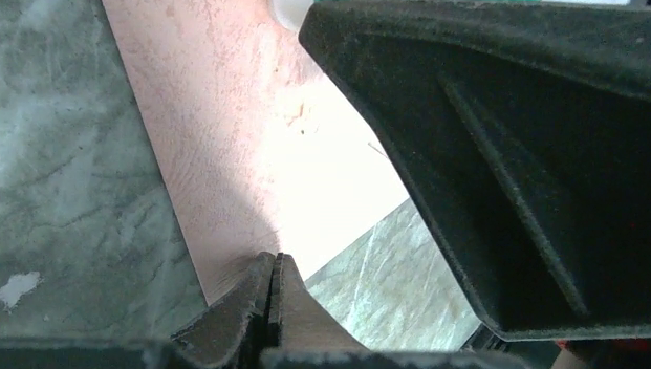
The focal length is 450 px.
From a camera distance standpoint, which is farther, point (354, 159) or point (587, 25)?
point (354, 159)

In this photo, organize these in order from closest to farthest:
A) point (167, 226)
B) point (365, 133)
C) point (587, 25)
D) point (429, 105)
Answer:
point (587, 25)
point (429, 105)
point (167, 226)
point (365, 133)

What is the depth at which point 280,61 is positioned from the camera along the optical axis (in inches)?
4.94

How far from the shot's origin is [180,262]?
0.124 metres

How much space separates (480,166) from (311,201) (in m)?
0.077

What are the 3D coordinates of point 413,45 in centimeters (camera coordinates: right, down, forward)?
(1.6, -2.5, 8.4)

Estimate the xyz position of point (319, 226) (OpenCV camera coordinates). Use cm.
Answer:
(-0.3, 1.6, 16.6)

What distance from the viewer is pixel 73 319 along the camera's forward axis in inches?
4.09

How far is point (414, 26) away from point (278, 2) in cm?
4.6

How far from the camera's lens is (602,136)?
6.8 cm

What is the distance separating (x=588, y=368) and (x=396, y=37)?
7.1 centimetres

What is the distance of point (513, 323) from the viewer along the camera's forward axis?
3.59 inches

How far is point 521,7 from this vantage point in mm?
72

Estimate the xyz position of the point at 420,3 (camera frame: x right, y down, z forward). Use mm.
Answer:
(17, -32, 83)

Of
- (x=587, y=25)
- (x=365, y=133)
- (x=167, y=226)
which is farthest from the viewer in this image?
(x=365, y=133)

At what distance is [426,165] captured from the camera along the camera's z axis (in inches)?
3.83

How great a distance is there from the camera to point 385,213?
0.202m

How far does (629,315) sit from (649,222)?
0.57 inches

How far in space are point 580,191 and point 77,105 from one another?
0.311 feet

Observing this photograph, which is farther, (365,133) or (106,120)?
(365,133)

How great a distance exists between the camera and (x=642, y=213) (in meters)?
0.071

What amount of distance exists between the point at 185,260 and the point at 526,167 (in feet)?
0.296
